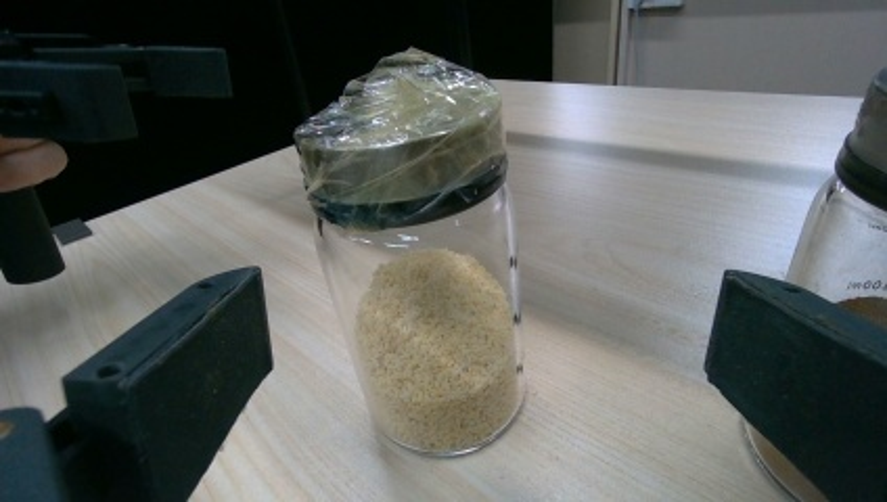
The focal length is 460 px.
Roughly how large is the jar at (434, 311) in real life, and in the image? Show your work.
Real size ≈ 12.3 cm
Edge pixels: (386, 60), (462, 452)
Apparent size = √((462 - 386)² + (452 - 60)²) = 399 px
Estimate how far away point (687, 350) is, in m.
0.180
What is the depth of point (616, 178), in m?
0.321
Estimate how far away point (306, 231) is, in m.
0.311
